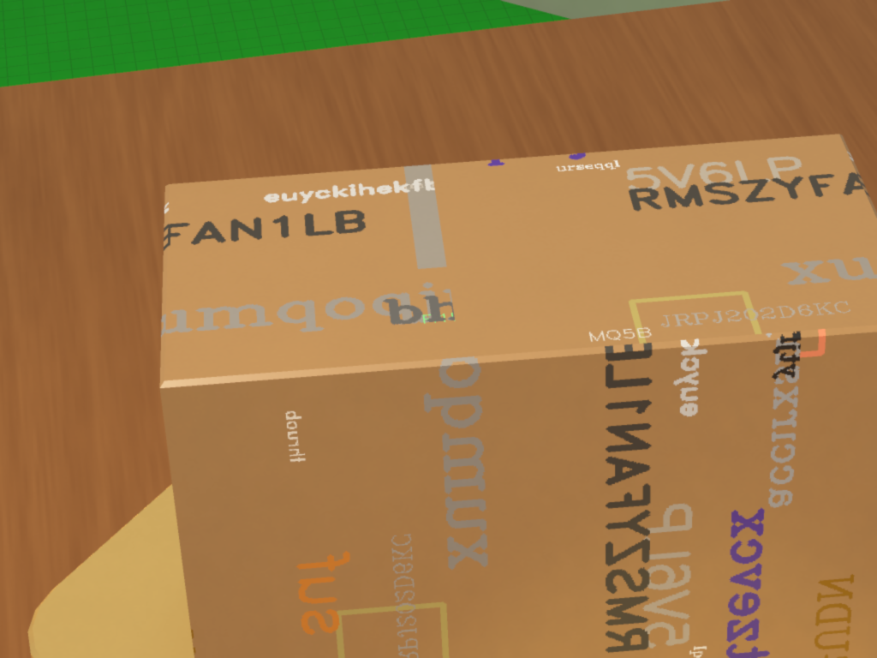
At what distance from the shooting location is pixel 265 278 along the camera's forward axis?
40.5 centimetres

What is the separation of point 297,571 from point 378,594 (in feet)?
0.049

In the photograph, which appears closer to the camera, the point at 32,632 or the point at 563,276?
the point at 563,276

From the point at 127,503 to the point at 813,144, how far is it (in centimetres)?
22.7

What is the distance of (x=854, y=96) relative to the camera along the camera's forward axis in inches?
29.41

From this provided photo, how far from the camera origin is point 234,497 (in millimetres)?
394

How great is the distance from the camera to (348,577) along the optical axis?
1.331 feet

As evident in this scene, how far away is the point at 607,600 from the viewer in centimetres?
41.3

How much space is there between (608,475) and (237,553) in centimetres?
6.3

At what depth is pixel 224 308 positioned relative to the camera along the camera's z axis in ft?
1.305

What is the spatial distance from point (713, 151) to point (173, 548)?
13.6cm

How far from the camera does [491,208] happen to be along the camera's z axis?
1.380 ft

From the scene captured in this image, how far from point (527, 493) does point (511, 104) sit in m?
0.366

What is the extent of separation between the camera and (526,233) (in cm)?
41.3

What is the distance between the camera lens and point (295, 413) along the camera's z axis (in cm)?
38.6

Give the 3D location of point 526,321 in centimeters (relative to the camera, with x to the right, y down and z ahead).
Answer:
(1.4, -0.1, 39.1)

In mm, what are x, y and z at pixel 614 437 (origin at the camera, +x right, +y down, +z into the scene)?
(29, 18, 394)

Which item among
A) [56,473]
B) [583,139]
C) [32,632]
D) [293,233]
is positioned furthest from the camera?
[583,139]

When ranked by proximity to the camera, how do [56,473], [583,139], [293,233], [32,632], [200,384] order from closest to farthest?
[200,384]
[293,233]
[32,632]
[56,473]
[583,139]

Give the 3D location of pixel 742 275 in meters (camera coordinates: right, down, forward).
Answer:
(0.051, -0.009, 0.400)

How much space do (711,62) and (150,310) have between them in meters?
0.214

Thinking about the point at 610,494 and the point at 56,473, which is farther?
the point at 56,473

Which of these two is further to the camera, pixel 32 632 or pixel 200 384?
pixel 32 632
